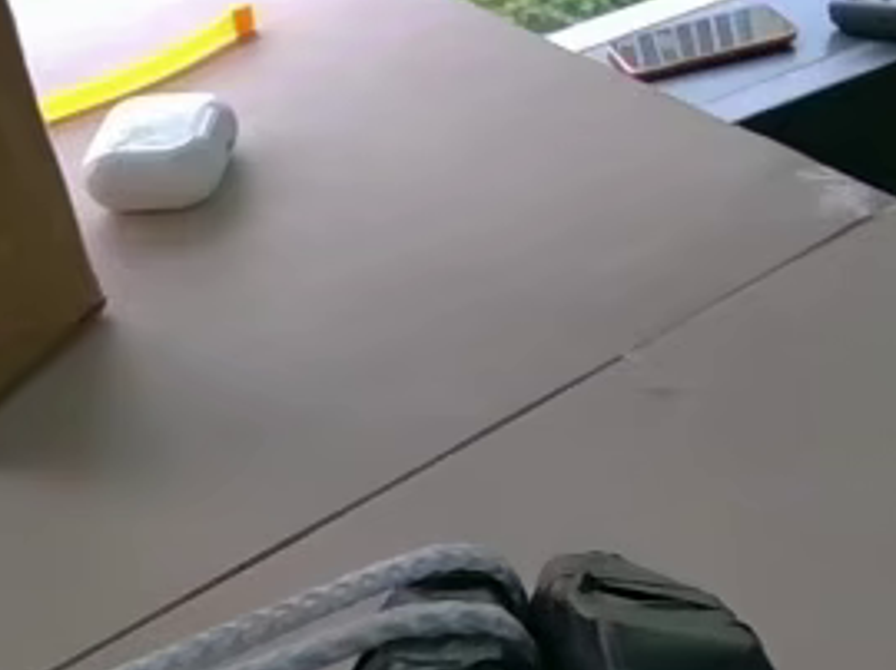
Q: I want to know how far the small white case is from the camera. (Unit: cm)
A: about 42.2 centimetres
Q: From this photo, how wide is the small white case in cm?
A: about 4.9 centimetres
